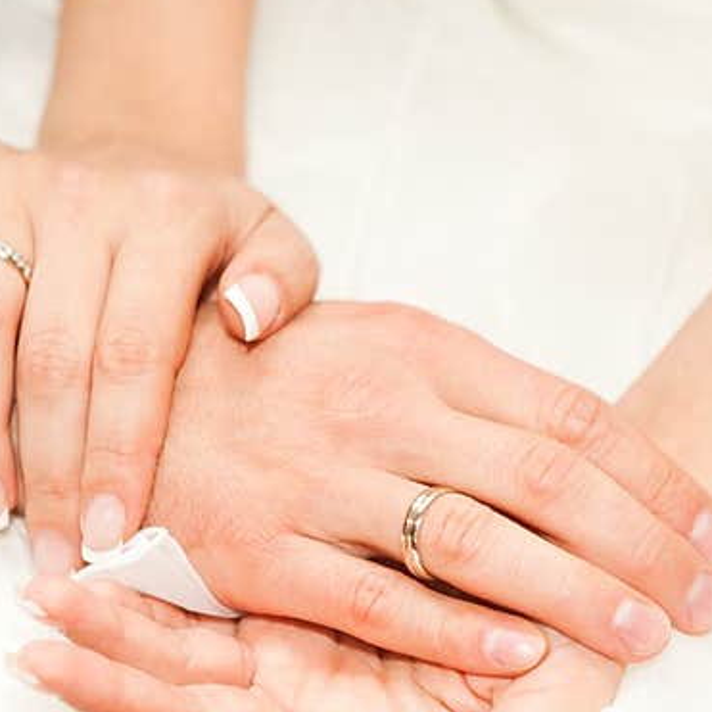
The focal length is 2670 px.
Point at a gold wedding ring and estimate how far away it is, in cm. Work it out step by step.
Position in the image: (415, 530)
Endpoints: (409, 574), (427, 488)
Apparent size = sqrt((427 - 409)**2 + (574 - 488)**2) = 88 px
Real size ~ 2.1 cm
Distance = focal length * real size / apparent size = 2670 * 2.1 / 88 = 63.7 cm
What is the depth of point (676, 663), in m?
0.624
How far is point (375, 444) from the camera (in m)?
0.649
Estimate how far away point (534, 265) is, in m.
0.709
